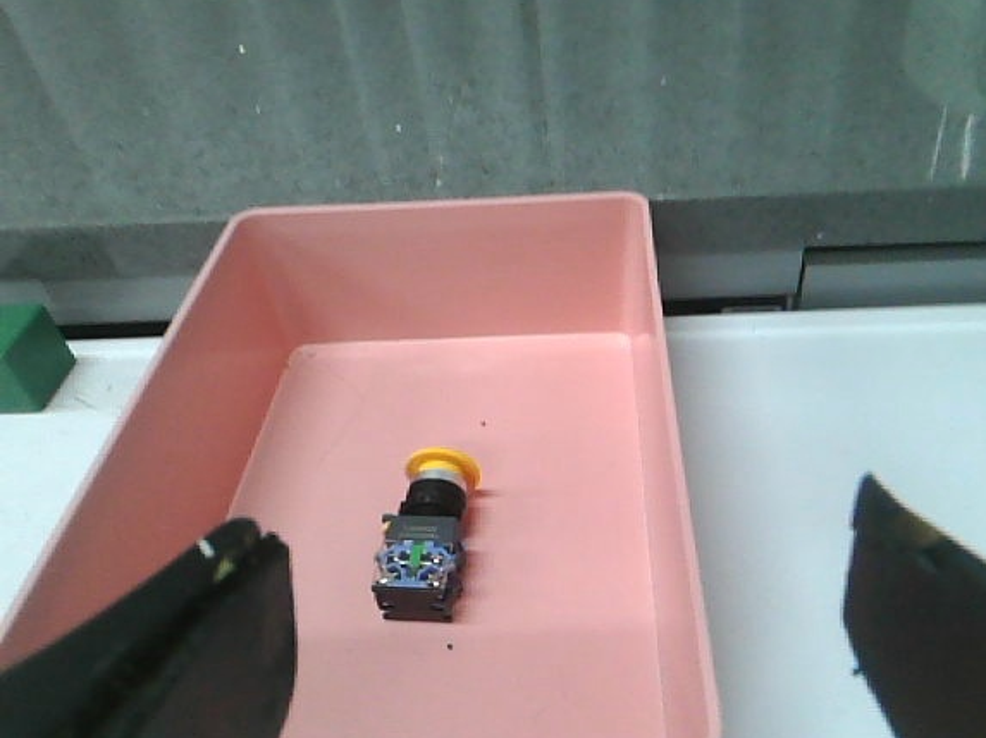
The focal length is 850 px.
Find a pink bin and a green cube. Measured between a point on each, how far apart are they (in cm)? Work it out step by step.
Pink bin: at (346, 339), depth ≈ 54.4 cm
Green cube: at (36, 360), depth ≈ 51.8 cm
Gap across the image ≈ 18.1 cm
Depth gap = 54.4 - 51.8 = 2.6 cm
Distance = sqrt(gap across the image^2 + depth gap^2) = sqrt(18.1^2 + 2.6^2) = 18.3 cm
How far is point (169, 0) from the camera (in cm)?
82.6
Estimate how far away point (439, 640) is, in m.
0.38
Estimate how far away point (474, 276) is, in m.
0.51
